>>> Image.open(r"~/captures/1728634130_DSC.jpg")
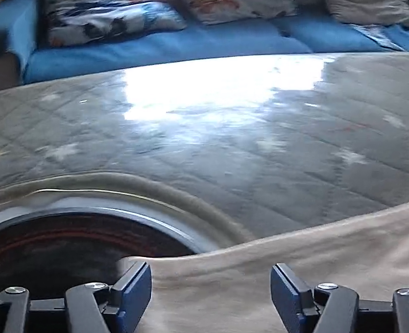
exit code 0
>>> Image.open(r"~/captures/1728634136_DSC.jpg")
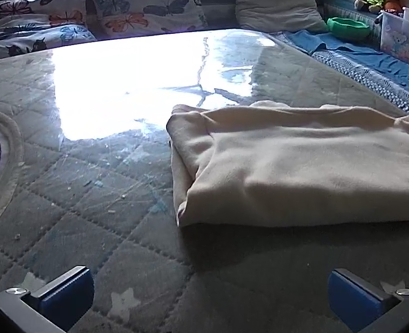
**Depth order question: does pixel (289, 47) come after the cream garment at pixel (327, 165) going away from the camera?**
Yes.

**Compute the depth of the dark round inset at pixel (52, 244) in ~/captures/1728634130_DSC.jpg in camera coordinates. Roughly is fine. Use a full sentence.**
The dark round inset at pixel (52, 244) in ~/captures/1728634130_DSC.jpg appears at a camera distance of 23 centimetres.

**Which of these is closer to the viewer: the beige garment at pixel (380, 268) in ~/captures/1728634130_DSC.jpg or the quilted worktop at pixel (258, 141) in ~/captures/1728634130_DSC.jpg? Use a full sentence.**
Of the beige garment at pixel (380, 268) in ~/captures/1728634130_DSC.jpg and the quilted worktop at pixel (258, 141) in ~/captures/1728634130_DSC.jpg, the one in front from the camera's view is the beige garment.

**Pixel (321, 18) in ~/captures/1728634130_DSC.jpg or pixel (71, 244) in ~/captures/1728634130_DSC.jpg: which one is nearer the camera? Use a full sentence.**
Comparing how far pixel (321, 18) in ~/captures/1728634130_DSC.jpg and pixel (71, 244) in ~/captures/1728634130_DSC.jpg are from the camera, the nearer is pixel (71, 244) in ~/captures/1728634130_DSC.jpg.

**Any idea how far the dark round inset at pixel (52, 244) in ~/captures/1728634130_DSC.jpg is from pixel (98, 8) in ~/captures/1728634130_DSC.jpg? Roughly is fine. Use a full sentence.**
The segment joining the dark round inset at pixel (52, 244) in ~/captures/1728634130_DSC.jpg and pixel (98, 8) in ~/captures/1728634130_DSC.jpg has a length of 148 centimetres.

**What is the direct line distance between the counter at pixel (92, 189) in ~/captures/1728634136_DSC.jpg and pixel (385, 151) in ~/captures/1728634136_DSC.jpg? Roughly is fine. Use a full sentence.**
Measured in 3D, the distance from the counter at pixel (92, 189) in ~/captures/1728634136_DSC.jpg to pixel (385, 151) in ~/captures/1728634136_DSC.jpg is 25 centimetres.

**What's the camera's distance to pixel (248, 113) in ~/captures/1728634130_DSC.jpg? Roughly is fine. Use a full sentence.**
Along the camera's viewing axis, pixel (248, 113) in ~/captures/1728634130_DSC.jpg is 35 centimetres out.

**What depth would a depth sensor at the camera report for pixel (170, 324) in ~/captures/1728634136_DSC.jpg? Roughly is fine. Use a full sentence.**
The camera sees pixel (170, 324) in ~/captures/1728634136_DSC.jpg at a depth of 18 centimetres.

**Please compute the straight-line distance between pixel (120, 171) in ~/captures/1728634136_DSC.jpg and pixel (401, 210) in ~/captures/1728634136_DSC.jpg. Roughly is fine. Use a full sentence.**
Between pixel (120, 171) in ~/captures/1728634136_DSC.jpg and pixel (401, 210) in ~/captures/1728634136_DSC.jpg, the distance is 22 centimetres.

